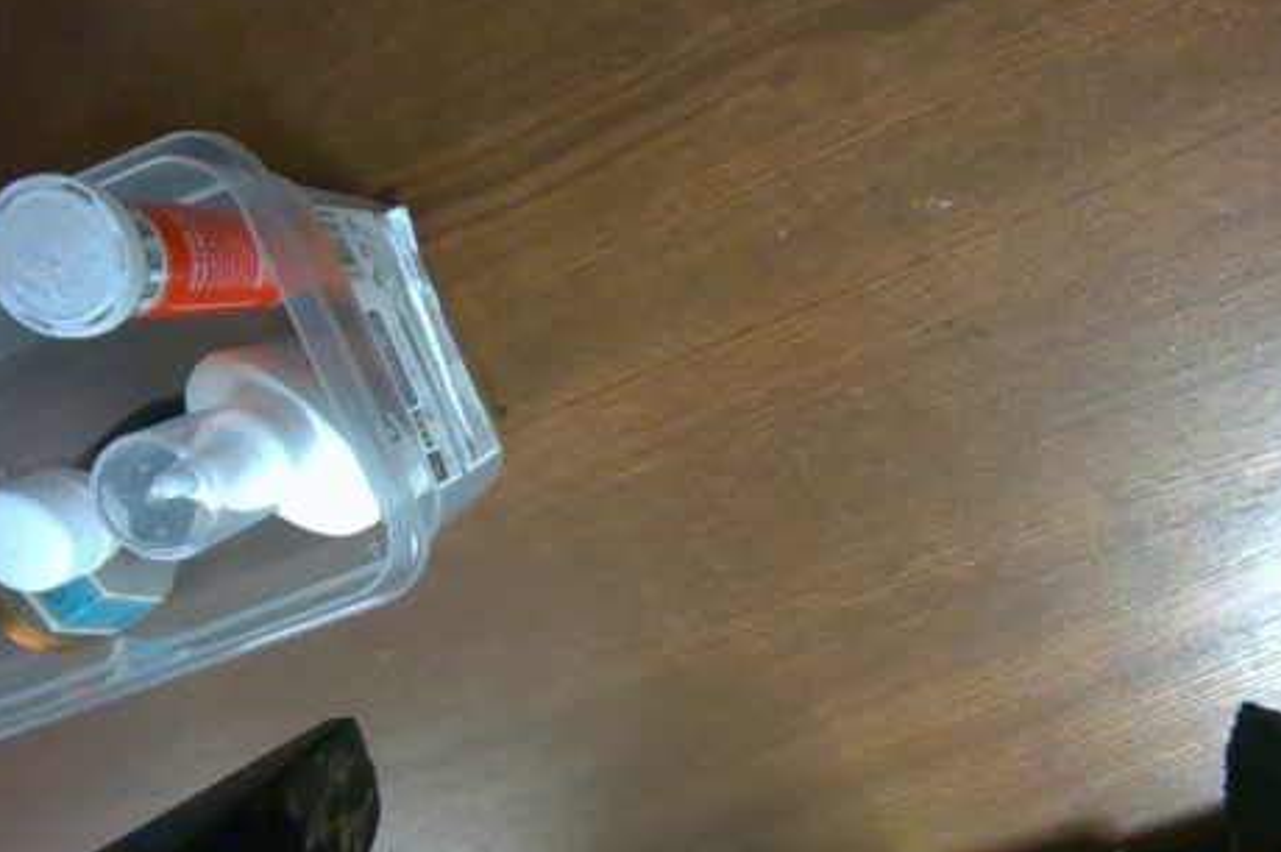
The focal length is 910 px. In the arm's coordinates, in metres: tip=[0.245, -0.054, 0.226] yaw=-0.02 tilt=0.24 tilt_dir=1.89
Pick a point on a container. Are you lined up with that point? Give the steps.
Container: pixel (4, 396)
Spot straight below the gripper: (825, 406)
Error right in the picture ~ -0.326 m
Error up in the picture ~ -0.001 m
Picture right, in the arm's axes = (cos(yaw), sin(yaw)) = (cos(-0.02), sin(-0.02)) = (1.000, -0.020)
Picture up, in the arm's axes = (-sin(yaw), cos(yaw)) = (0.020, 1.000)
Move = error right * picture right + error up * picture up = -0.326 * (1.000, -0.020) + (-0.001) * (0.020, 1.000) = (-0.326, 0.006) m
Target = tip + move = (0.245, -0.054) + (-0.326, 0.006) = (-0.081, -0.048) m
Distance to move = sqrt((-0.326)**2 + 0.006**2) = 0.326 m
Lined up (within 0.02 m)? 0.326 >= 0.02, so no
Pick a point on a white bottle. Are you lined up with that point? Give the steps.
White bottle: pixel (246, 460)
Spot straight below the gripper: (825, 406)
Error right in the picture ~ -0.136 m
Error up in the picture ~ 0.005 m, after correcting for the viewing angle (in raw pixels, the point is below the landing spot)
Picture right, in the arm's axes = (cos(yaw), sin(yaw)) = (cos(-0.02), sin(-0.02)) = (1.000, -0.020)
Picture up, in the arm's axes = (-sin(yaw), cos(yaw)) = (0.020, 1.000)
Move = error right * picture right + error up * picture up = -0.136 * (1.000, -0.020) + 0.005 * (0.020, 1.000) = (-0.136, 0.008) m
Target = tip + move = (0.245, -0.054) + (-0.136, 0.008) = (0.109, -0.046) m
Distance to move = sqrt((-0.136)**2 + 0.008**2) = 0.136 m
Lined up (within 0.02 m)? 0.136 >= 0.02, so no
